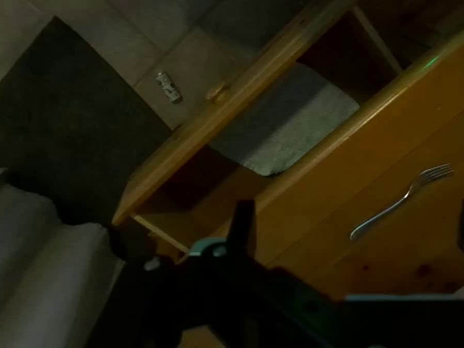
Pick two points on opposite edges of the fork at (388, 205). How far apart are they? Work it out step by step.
Physical size ~ 17.3 cm
Endpoints: (350, 232), (449, 163)
Size in the image = sqrt((449 - 350)**2 + (232 - 163)**2) = 121 px
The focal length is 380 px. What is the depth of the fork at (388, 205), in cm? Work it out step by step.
Distance = focal length * physical size / size in the image = 380 * 17.3 / 121 = 54.3 cm
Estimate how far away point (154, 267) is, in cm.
10.5
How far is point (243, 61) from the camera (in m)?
1.30
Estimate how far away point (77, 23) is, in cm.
116.7
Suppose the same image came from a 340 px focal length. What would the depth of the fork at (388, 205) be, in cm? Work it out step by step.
Distance = focal length * physical size / size in the image = 340 * 17.3 / 121 = 48.6 cm
